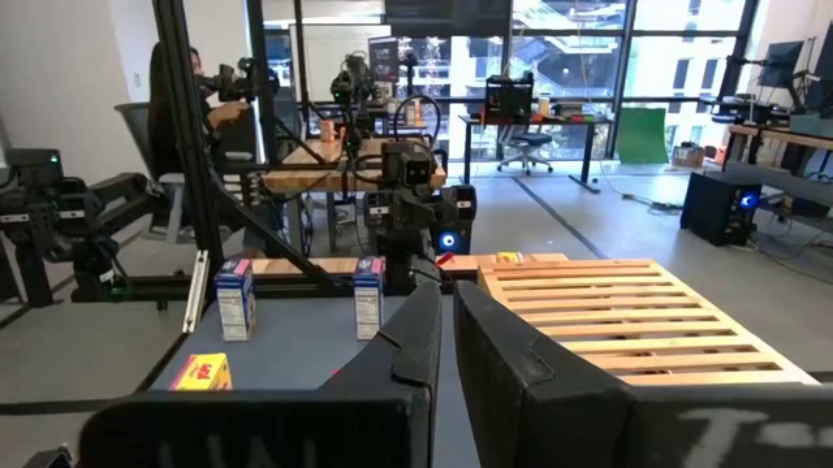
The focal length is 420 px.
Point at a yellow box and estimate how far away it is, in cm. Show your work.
Position in the image: (206, 372)
Endpoints: (180, 372), (229, 372)
Span in pixels = 229 - 180 = 49 px
True span ≈ 4.9 cm
Depth = focal length × true span / span in pixels = 420 × 4.9 / 49 = 42.0 cm
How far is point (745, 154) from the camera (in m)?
3.200
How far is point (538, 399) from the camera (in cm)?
5.5
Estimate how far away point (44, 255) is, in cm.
70.9
